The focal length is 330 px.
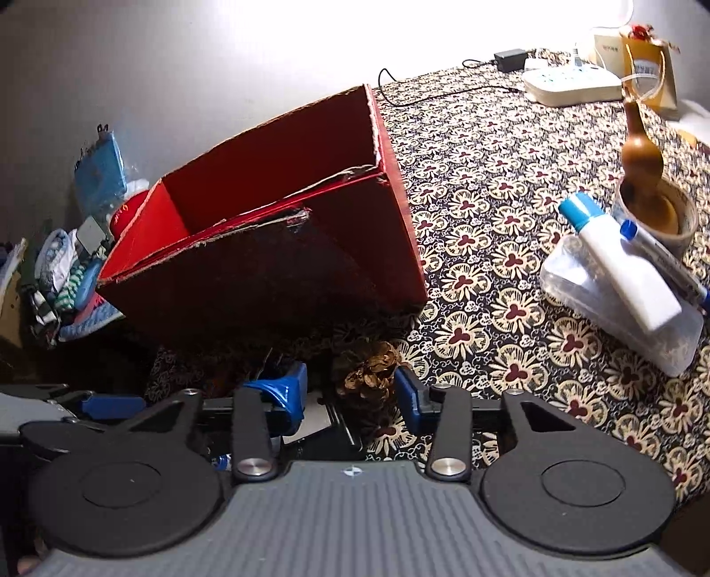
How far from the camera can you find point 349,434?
0.165m

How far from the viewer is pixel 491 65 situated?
51.1 cm

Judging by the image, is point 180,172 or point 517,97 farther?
point 517,97

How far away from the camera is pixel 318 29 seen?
0.515 metres

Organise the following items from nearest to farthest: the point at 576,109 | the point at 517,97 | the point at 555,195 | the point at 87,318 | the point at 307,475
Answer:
the point at 307,475 → the point at 555,195 → the point at 576,109 → the point at 517,97 → the point at 87,318

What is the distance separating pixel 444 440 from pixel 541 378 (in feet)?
0.541

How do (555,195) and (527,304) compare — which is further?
(555,195)

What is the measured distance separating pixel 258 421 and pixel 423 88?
614 mm

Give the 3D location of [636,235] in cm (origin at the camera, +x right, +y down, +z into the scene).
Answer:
(19.3, -3.7, 16.2)

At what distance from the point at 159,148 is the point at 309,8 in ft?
1.694

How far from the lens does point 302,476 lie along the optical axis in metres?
0.055

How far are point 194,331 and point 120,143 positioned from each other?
0.762 metres

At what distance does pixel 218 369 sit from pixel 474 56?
2.396ft

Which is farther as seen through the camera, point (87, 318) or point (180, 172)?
point (87, 318)

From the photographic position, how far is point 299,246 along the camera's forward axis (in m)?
0.202

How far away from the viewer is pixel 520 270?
9.56 inches

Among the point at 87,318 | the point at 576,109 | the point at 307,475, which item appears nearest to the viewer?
the point at 307,475

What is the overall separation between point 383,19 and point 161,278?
63.2 centimetres

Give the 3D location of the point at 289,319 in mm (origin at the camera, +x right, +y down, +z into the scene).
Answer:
(-54, 24, 270)

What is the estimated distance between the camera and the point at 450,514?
0.044 meters

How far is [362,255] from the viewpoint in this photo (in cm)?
21.2

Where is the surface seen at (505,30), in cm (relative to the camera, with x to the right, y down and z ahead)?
(31.8, -54.4, 47.7)

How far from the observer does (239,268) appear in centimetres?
21.6
